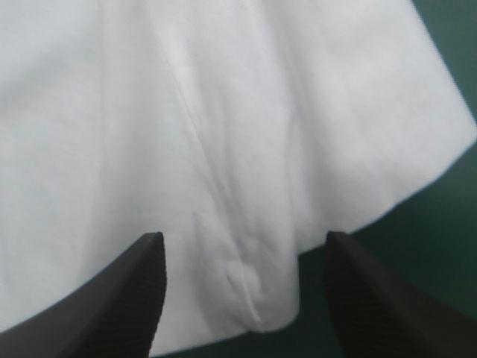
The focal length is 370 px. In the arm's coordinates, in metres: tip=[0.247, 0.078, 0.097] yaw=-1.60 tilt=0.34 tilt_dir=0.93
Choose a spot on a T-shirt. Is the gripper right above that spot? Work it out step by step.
T-shirt: pixel (242, 128)
Where the gripper would land: (253, 240)
Offset right in the image ≈ -0.005 m
Offset up in the image ≈ 0.042 m
Image right, in the arm's axes = (cos(yaw), sin(yaw)) = (cos(-1.60), sin(-1.60)) = (-0.029, -1.000)
Image up, in the arm's axes = (-sin(yaw), cos(yaw)) = (1.000, -0.029)
Move = offset right · image right + offset up · image up = -0.005 · (-0.029, -1.000) + 0.042 · (1.000, -0.029) = (0.042, 0.004) m
Goal = tip + move = (0.247, 0.078) + (0.042, 0.004) = (0.289, 0.082) m
Length of the move = √(0.042² + 0.004²) = 0.042 m
Lined up (within 0.02 m)? 0.042 ≥ 0.02, so no
